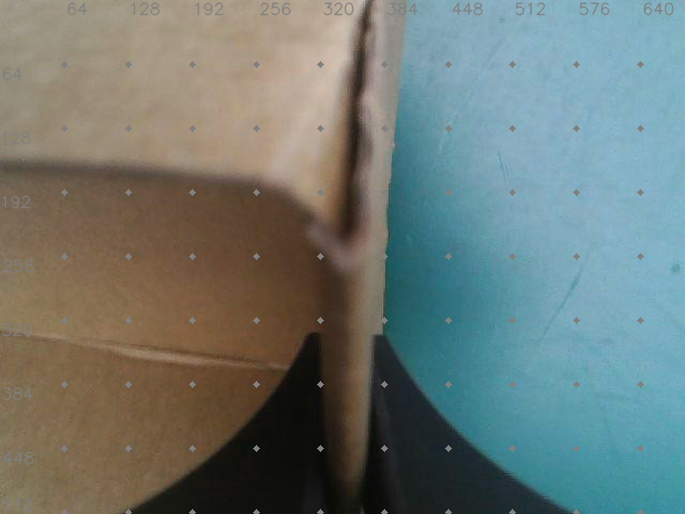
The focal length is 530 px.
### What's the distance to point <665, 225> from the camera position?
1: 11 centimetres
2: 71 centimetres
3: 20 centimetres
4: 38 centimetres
3

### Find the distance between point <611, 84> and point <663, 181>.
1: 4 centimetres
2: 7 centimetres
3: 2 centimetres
1

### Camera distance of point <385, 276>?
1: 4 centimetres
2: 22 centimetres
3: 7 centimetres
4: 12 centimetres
2

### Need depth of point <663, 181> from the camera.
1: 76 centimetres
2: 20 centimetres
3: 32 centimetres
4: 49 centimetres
2

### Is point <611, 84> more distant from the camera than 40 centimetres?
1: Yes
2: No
2

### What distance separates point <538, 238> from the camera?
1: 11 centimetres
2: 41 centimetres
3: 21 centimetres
3

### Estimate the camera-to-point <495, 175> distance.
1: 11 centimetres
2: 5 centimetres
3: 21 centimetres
3

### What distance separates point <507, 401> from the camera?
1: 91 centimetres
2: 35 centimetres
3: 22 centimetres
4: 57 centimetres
3

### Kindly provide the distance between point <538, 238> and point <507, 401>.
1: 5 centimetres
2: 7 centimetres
2

